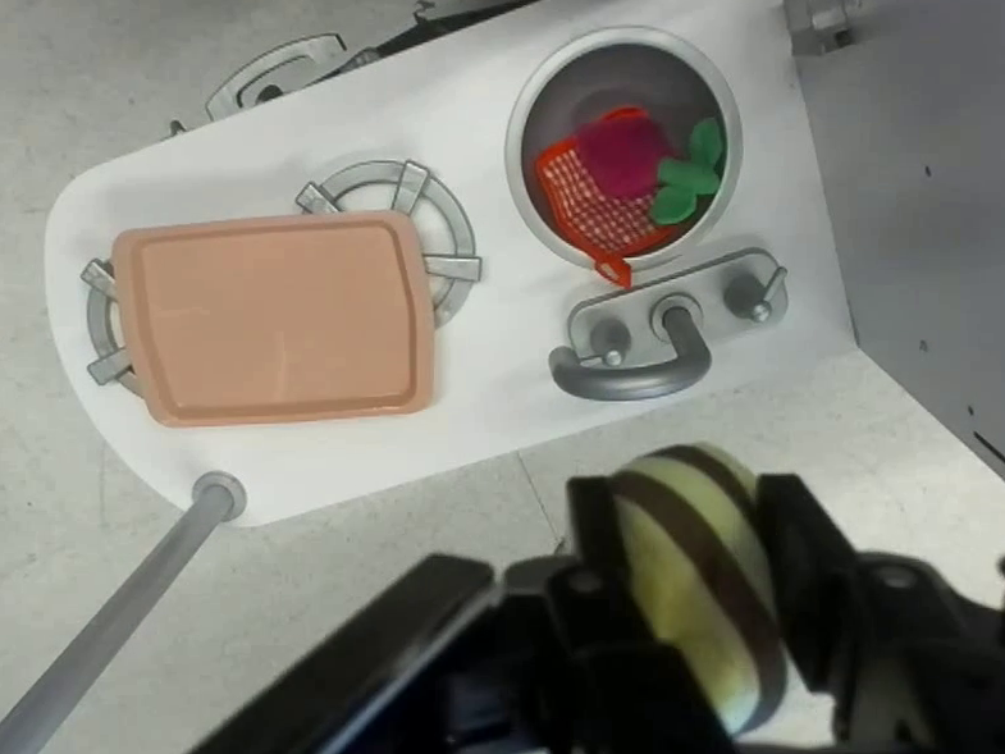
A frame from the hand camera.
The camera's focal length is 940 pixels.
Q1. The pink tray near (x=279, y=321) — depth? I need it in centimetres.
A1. 68.6 centimetres from the camera.

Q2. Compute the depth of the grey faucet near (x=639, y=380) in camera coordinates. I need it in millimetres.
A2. 559 millimetres.

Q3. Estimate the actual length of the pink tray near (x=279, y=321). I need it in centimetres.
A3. It measures roughly 23.4 centimetres.

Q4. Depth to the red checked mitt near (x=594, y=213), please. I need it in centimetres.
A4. Roughly 68.0 centimetres.

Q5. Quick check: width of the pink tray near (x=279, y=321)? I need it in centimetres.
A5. Somewhere near 15.1 centimetres.

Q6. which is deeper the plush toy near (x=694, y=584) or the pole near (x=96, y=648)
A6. That would be the pole.

